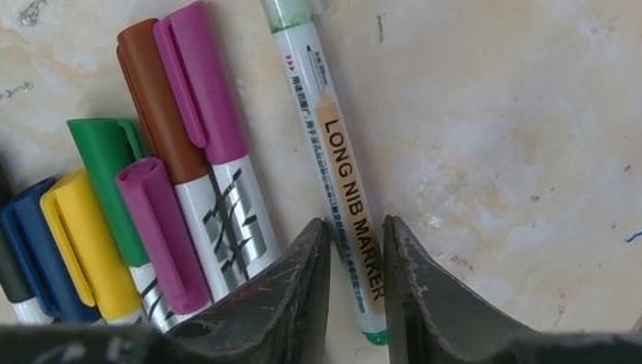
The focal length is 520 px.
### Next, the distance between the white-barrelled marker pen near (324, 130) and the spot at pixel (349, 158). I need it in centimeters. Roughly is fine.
The distance is about 1 cm.

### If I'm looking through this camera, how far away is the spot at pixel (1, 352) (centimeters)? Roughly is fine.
Approximately 4 cm.

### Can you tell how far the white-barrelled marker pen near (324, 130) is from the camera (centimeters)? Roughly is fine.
Estimated at 14 cm.

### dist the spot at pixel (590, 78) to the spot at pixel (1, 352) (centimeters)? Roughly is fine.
Approximately 15 cm.

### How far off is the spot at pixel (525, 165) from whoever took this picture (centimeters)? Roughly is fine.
Approximately 15 cm.

